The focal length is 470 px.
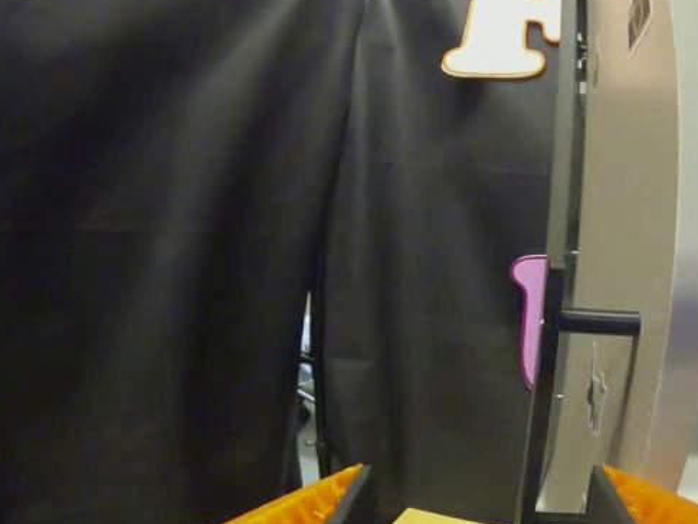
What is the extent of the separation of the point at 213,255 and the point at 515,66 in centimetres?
57.2

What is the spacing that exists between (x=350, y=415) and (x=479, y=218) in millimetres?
432

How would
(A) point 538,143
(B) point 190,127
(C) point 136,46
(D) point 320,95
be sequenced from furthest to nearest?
(D) point 320,95, (A) point 538,143, (B) point 190,127, (C) point 136,46

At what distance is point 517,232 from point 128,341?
1.869 feet

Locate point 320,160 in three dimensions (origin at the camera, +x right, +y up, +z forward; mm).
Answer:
(-53, 186, 740)

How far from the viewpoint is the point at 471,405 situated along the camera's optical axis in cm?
71.2

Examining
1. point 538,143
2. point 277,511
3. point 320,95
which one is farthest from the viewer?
point 320,95

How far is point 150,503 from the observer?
1.580 ft

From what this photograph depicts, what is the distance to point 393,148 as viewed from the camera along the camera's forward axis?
0.772m

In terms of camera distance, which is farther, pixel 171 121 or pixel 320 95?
pixel 320 95

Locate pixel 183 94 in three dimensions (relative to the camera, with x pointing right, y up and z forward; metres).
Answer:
(-0.222, 0.231, 0.521)

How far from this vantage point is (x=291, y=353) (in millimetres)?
715

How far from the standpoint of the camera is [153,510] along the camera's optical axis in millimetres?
483

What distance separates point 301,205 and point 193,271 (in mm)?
226

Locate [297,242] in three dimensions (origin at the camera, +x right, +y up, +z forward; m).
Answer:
(-0.082, 0.034, 0.712)

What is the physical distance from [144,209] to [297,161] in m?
0.278

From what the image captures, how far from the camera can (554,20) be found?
0.626 m

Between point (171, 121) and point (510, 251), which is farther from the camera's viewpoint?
point (510, 251)

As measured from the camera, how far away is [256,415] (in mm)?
646

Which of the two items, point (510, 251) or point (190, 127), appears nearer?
point (190, 127)

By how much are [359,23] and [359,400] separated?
0.800 m

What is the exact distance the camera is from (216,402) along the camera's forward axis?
588 millimetres

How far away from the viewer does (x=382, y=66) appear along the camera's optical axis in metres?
0.793
